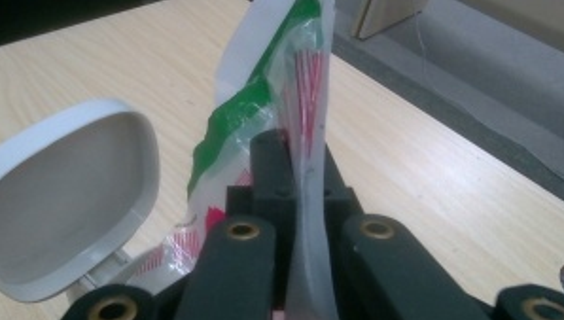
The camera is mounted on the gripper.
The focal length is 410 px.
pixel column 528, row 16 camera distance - 1387 mm
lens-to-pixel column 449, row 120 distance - 1588 mm
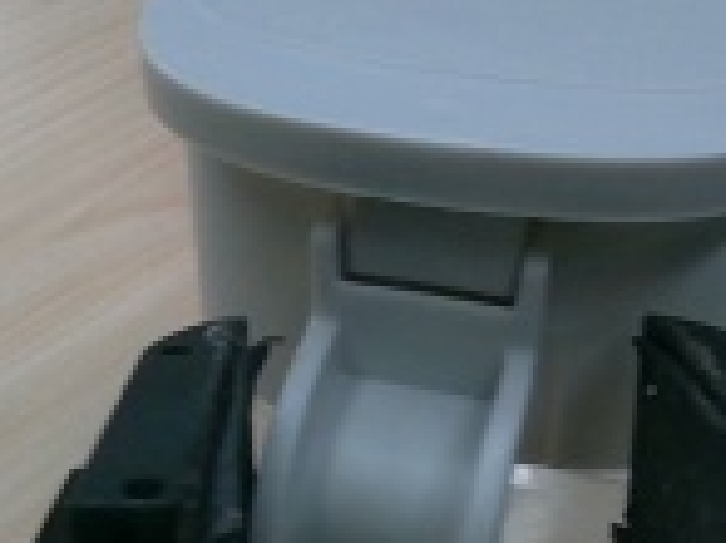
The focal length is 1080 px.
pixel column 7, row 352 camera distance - 246 mm
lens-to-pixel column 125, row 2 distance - 416 mm
